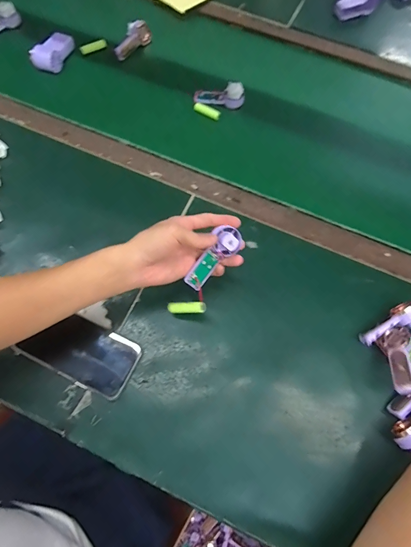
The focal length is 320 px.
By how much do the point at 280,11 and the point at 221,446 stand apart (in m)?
1.13

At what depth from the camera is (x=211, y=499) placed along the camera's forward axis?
1.283 feet

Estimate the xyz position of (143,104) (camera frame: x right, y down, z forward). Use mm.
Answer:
(-129, -350, 671)

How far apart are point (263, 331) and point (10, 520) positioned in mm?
367

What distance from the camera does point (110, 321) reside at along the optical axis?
1.527 feet

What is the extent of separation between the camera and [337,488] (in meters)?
0.40

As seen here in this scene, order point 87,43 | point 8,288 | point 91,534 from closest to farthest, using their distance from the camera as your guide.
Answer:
point 8,288
point 91,534
point 87,43

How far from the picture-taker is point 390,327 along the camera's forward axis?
0.45 metres

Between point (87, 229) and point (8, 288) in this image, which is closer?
point (8, 288)

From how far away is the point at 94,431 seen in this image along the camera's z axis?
1.362ft

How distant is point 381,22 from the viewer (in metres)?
0.73

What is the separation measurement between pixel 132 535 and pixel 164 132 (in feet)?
2.33

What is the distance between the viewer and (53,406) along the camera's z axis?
421 mm

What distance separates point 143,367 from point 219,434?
13.2 cm

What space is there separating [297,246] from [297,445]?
27.3 cm

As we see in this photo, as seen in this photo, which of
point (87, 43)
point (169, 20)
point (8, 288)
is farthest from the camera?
point (169, 20)

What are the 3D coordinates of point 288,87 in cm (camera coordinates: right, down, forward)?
(18.2, -41.0, 71.5)

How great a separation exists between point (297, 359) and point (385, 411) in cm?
12.8

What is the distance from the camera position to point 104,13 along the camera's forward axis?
699 mm

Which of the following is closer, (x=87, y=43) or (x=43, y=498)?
(x=43, y=498)

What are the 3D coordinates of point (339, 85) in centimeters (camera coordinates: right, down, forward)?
(28.2, -39.8, 68.5)

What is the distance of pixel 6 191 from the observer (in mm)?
536

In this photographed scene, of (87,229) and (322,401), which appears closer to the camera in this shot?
(322,401)
